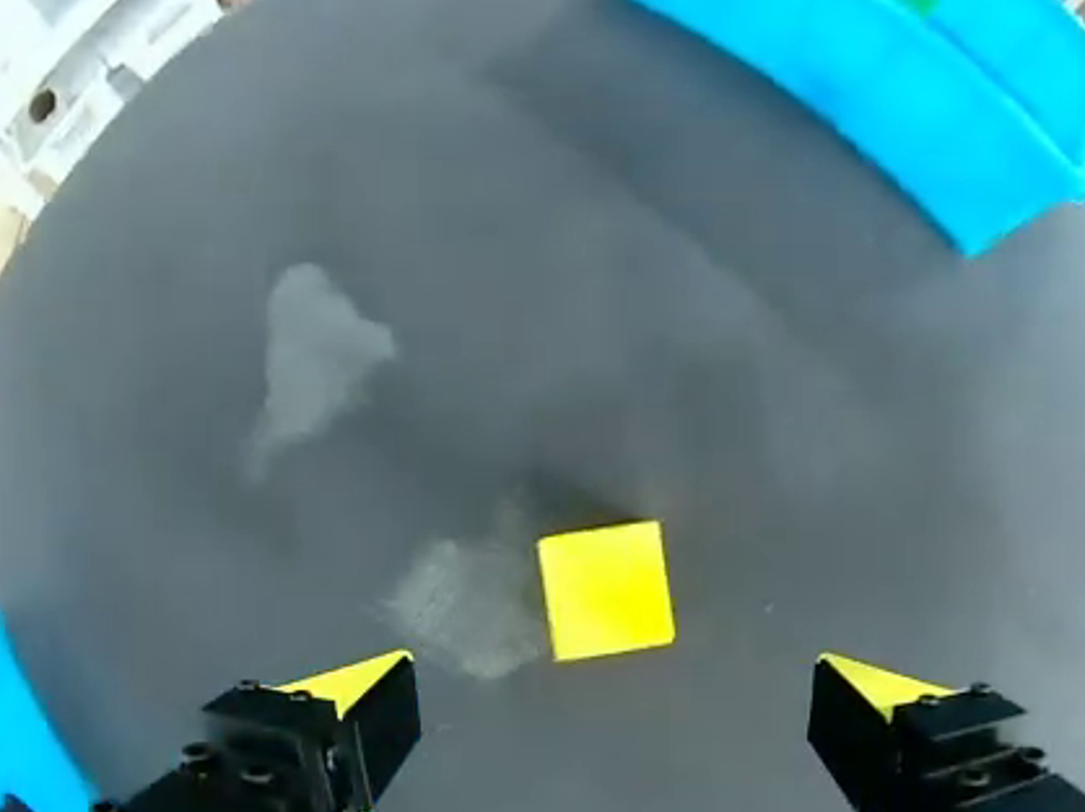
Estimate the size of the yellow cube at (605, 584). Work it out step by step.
Actual size: about 3.2 cm
Opposite edges: (597, 527), (616, 656)
Size in the image = sqrt((616 - 597)^2 + (656 - 527)^2) = 130 px
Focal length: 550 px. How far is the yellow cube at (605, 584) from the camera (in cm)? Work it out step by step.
Depth = focal length * actual size / size in the image = 550 * 3.2 / 130 = 13.5 cm
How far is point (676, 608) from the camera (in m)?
0.161
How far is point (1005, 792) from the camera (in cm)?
5.0
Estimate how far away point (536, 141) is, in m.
0.175
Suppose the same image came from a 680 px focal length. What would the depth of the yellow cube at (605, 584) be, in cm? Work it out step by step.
Depth = focal length * actual size / size in the image = 680 * 3.2 / 130 = 16.7 cm
